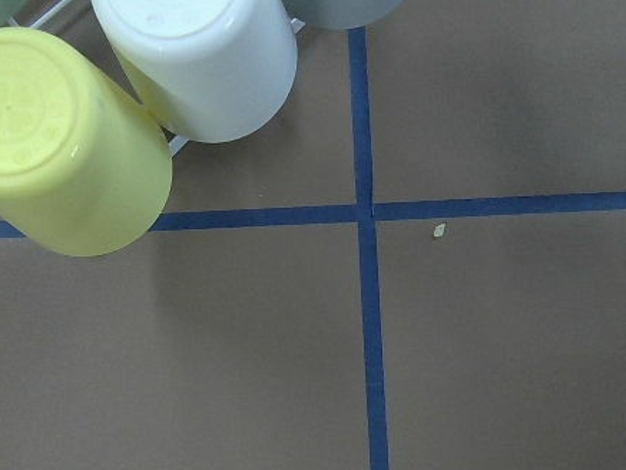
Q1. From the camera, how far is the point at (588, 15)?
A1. Around 38.3 centimetres

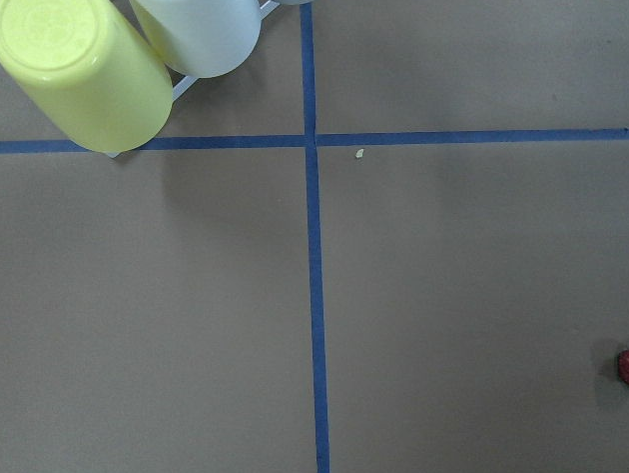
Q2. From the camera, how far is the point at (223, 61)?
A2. Around 28.4 centimetres

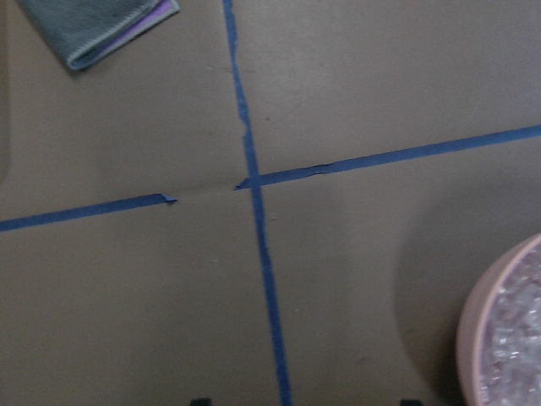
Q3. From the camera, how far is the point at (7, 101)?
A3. Around 37.8 centimetres

